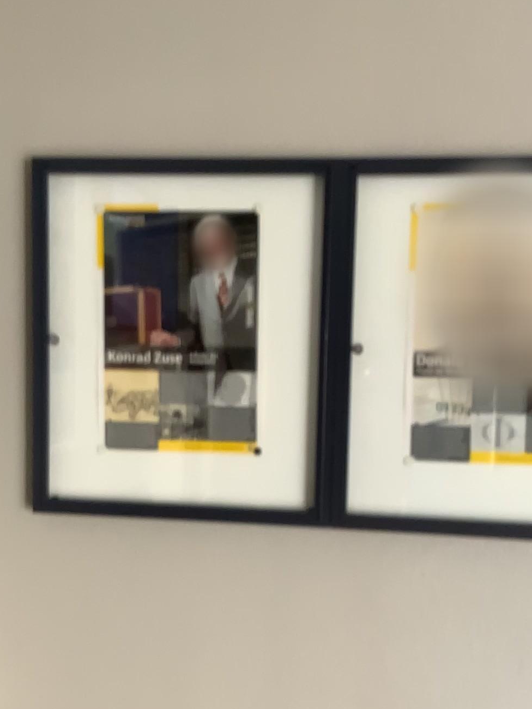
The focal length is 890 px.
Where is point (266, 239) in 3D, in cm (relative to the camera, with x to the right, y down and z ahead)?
(0, -35, 276)

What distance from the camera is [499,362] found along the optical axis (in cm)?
265

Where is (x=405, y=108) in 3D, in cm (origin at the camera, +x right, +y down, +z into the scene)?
(41, -73, 269)

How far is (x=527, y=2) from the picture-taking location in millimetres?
2624

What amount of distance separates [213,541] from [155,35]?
1.58 m

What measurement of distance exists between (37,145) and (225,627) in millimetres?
1648

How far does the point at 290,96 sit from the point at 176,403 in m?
1.00

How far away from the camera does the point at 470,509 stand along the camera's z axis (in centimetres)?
268

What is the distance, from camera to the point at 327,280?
267 centimetres

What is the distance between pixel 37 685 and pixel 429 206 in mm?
2002

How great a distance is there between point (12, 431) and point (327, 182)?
129 cm

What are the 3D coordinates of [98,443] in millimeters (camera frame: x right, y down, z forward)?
(-539, 288, 2847)

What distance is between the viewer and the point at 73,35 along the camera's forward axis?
2.83m

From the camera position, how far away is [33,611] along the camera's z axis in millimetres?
2900

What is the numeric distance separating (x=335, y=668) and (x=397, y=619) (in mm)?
255

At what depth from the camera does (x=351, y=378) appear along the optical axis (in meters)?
2.67

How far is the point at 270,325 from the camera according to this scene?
109 inches

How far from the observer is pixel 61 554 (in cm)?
288
